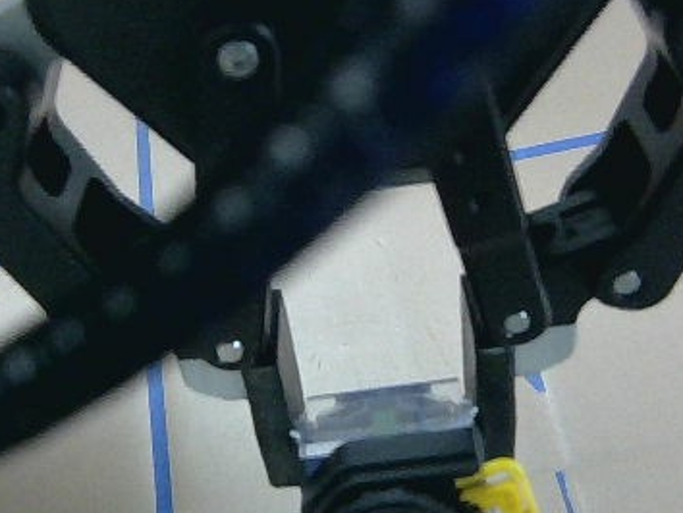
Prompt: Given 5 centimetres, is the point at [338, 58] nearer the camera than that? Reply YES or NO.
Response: NO

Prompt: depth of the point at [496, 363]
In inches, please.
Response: 6.7 inches

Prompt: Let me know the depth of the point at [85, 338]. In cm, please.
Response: 11.3 centimetres

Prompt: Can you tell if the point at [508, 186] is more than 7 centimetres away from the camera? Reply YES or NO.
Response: YES

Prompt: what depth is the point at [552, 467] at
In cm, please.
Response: 52.2 centimetres

